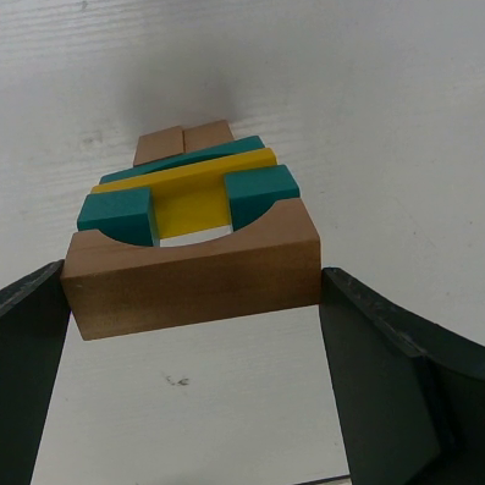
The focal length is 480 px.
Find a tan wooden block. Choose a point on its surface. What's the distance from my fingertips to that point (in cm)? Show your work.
Where the fingertips would meet: pixel (196, 275), depth ≈ 14.9 cm
Tan wooden block: pixel (263, 268), depth ≈ 13.6 cm
Ahead = object depth − fingertip depth = 13.6 − 14.9 = -1.3 cm
Right of the fingertips ≈ 2.0 cm
Down from the fingertips ≈ -0.4 cm
Straight-line distance = √(ahead² + right² + down²) = √((-1.3)² + 2.0² + (-0.4)²) = 2.4 cm
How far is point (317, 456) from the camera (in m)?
0.391
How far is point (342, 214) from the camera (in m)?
0.294
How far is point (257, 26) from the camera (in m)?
0.243
